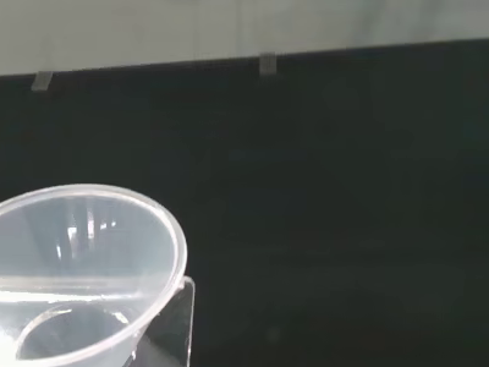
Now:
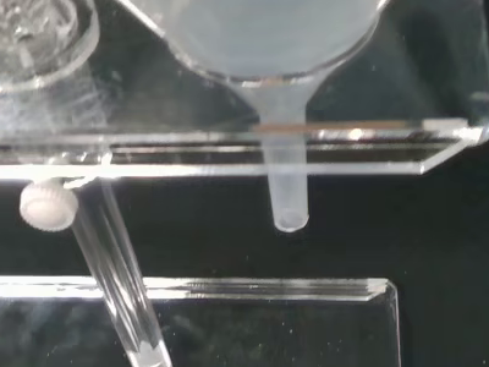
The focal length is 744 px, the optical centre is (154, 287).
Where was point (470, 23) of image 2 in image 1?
[180, 361]
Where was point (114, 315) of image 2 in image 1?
out of view
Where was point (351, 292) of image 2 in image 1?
out of view
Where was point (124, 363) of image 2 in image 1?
out of view
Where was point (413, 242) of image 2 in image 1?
out of view
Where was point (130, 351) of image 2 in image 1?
out of view
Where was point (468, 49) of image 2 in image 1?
out of view
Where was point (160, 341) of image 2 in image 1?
out of view
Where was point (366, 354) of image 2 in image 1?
out of view
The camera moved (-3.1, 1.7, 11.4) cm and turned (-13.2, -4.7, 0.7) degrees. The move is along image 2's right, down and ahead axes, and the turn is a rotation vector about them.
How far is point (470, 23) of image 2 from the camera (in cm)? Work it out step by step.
Same point in image 1: (180, 361)
Lens distortion: small
Corrected for the turn = (180, 361) rotated by (13.2, 4.7, -0.7) degrees = (242, 188)
Disparity in x = 242 − 470 = -228 px
Pixels from centre = 242 − 154 = 88 px
Depth = (focal length × move right − pixels from centre × move ahead) / disparity = (744 × (-3.1) − 88 × 11.4) / (-228) = (-2306.4 − 1003.2) / (-228) = -3309.6 / (-228) = 14.5 cm
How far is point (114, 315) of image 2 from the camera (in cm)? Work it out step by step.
Same point in image 1: out of view, so can't triangulate
Depth ≈ 26.8 cm
